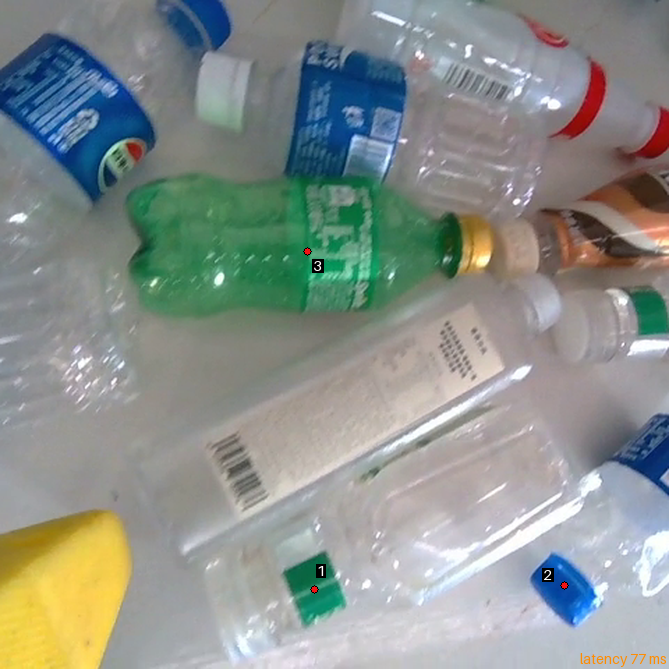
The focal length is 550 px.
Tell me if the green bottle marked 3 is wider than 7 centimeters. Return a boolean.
false
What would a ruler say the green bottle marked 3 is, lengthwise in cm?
14.0 centimeters
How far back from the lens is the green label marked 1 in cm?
21.2 centimeters
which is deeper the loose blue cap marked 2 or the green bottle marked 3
the loose blue cap
